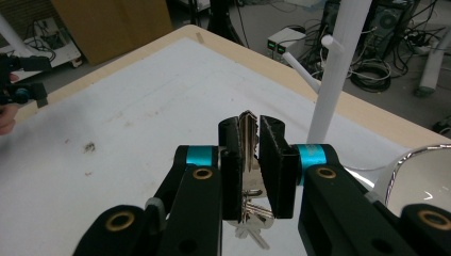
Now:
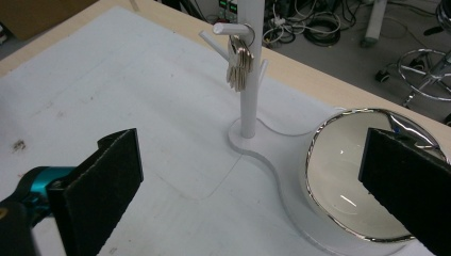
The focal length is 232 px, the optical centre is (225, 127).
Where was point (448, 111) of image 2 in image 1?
out of view
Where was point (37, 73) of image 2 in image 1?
[113, 87]
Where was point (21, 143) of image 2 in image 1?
[92, 145]
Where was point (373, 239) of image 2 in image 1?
out of view
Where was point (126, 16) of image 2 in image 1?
[193, 46]
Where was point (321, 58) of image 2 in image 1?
hidden
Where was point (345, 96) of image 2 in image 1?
[414, 137]
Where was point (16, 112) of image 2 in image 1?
[91, 118]
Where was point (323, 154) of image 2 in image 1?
[400, 191]
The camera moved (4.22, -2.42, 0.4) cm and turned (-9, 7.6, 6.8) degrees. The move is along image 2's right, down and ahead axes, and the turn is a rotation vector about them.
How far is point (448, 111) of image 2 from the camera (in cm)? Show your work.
In image 1: out of view, so can't triangulate
Depth ≈ 107.0 cm
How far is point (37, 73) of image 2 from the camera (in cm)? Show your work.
In image 1: (113, 87)
Lens distortion: small
Corrected for the turn = (113, 87) rotated by (9, -7.6, -6.8) degrees = (60, 61)
Disparity in x = 60 - 37 = 23 px
Pixels from centre = 60 - 225 = -165 px
Depth = (focal length · move right - pixels from centre · move ahead) / disparity = (232 · 4.22 - (-165) · 0.4) / 23 = (979.04 - (-66)) / 23 = 1045.04 / 23 = 45.4 cm
